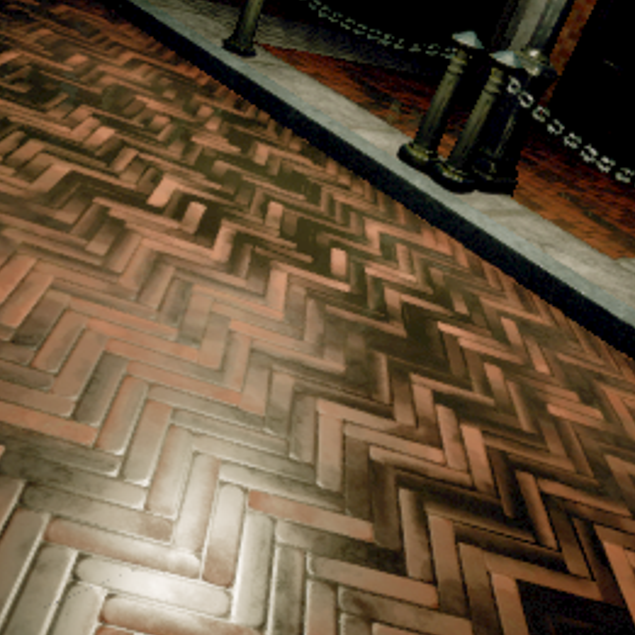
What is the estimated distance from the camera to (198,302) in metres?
2.88

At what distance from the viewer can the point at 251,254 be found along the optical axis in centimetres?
340

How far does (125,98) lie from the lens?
183 inches

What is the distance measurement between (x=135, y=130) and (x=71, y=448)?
261 cm

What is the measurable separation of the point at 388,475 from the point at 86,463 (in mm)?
887

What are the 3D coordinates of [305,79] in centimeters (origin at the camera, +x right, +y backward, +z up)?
(-8, -618, 190)

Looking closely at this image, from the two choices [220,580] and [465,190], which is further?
[465,190]

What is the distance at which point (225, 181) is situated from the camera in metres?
4.05

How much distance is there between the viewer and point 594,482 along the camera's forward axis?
273 centimetres

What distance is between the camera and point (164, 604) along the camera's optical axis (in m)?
1.72

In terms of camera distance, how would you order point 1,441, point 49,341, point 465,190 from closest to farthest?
point 1,441 → point 49,341 → point 465,190

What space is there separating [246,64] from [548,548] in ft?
14.9

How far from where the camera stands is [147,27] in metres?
6.26

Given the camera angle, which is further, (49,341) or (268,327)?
(268,327)

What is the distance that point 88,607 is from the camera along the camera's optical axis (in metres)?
1.66

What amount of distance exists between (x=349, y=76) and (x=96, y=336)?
518 centimetres

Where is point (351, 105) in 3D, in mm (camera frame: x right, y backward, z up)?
(273, -5932, 1622)

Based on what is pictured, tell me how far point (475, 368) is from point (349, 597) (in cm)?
148

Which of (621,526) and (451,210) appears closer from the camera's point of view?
(621,526)

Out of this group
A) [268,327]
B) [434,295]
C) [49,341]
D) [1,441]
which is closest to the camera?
[1,441]

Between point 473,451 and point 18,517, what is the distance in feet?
4.83

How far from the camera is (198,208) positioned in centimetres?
362

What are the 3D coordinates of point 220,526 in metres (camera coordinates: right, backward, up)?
(-0.24, -1.97, -0.52)
